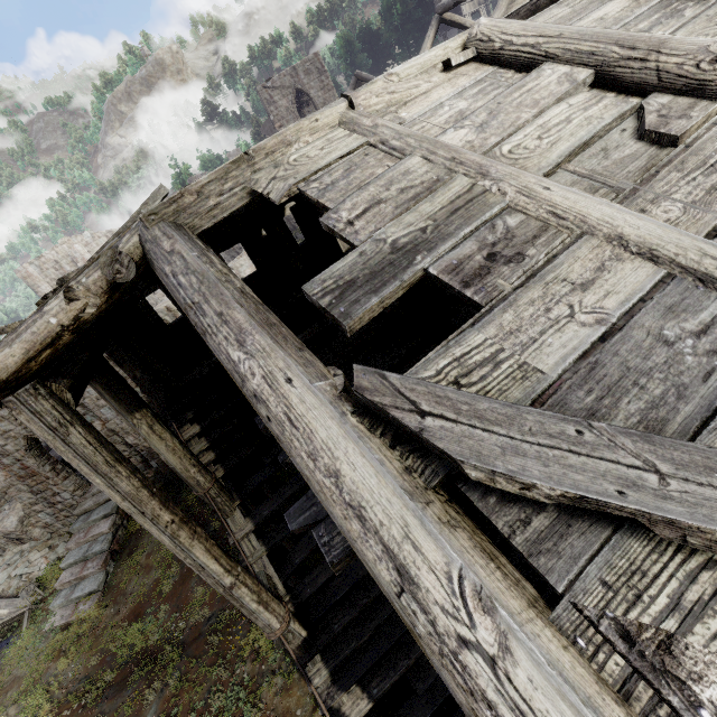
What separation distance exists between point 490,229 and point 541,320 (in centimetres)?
99

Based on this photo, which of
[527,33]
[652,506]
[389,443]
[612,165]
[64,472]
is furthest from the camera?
[64,472]

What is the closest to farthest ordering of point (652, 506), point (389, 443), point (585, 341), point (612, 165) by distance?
point (652, 506) < point (389, 443) < point (585, 341) < point (612, 165)

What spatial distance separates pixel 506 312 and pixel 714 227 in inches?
61.4

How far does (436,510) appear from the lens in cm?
176

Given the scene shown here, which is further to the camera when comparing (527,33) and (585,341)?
(527,33)

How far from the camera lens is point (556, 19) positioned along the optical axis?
478 centimetres

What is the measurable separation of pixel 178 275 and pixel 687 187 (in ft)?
13.5

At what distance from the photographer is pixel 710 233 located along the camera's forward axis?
243cm

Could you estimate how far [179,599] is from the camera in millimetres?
12953

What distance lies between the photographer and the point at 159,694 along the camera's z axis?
1005 cm

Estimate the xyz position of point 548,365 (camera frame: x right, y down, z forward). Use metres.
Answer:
(1.13, 0.04, 2.12)

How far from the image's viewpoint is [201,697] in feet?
31.0

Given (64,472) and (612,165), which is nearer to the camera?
(612,165)

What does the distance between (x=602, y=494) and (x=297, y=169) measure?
3.78 meters

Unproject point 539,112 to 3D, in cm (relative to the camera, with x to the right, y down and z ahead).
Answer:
(176, -239, 349)

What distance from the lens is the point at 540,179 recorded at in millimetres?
2895

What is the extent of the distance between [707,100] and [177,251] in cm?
493

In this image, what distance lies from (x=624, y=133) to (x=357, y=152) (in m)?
2.48

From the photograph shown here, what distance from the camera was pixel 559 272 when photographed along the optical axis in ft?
8.13

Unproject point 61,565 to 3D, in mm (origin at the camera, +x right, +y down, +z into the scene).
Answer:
(-13081, 9090, 15766)

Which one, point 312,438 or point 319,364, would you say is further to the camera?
point 319,364

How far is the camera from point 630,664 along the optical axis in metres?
1.37
